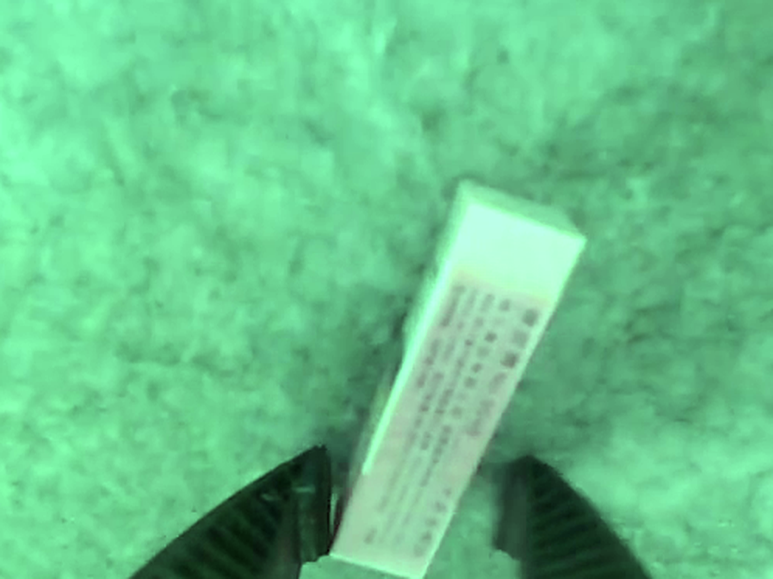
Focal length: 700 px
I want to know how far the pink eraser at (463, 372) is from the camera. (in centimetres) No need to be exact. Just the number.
10
